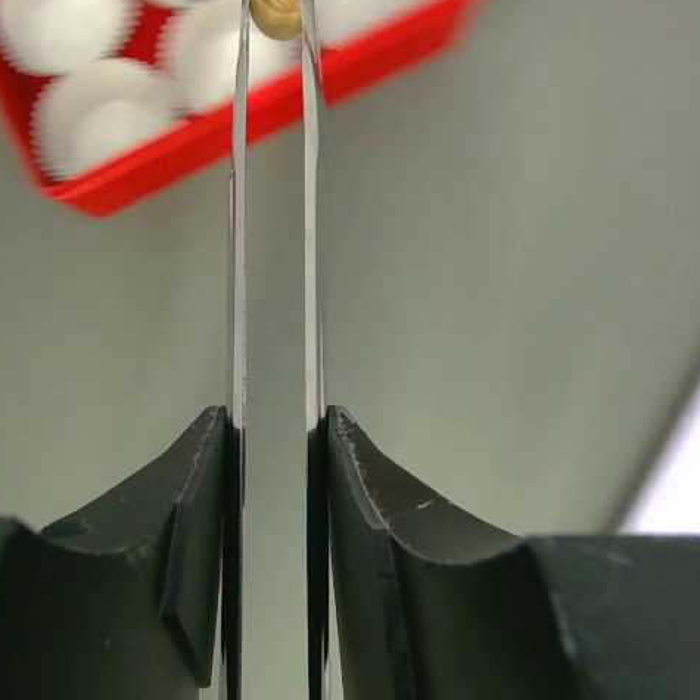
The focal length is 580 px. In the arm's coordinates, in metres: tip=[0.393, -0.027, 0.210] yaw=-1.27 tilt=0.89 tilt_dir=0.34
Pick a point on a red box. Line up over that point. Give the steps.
Red box: at (420, 33)
Spot straight below the gripper: (295, 386)
Gap right in the picture ≈ 0.065 m
Gap up in the picture ≈ 0.178 m
Picture right, in the arm's axes = (cos(yaw), sin(yaw)) = (cos(-1.27), sin(-1.27)) = (0.296, -0.955)
Picture up, in the arm's axes = (-sin(yaw), cos(yaw)) = (0.955, 0.296)
Move = gap right · picture right + gap up · picture up = 0.065 · (0.296, -0.955) + 0.178 · (0.955, 0.296) = (0.189, -0.009) m
Goal = tip + move = (0.393, -0.027) + (0.189, -0.009) = (0.582, -0.036) m
Distance to move = √(0.189² + (-0.009)²) = 0.189 m
Already lined up (within 0.02 m)? 0.189 ≥ 0.02, so no
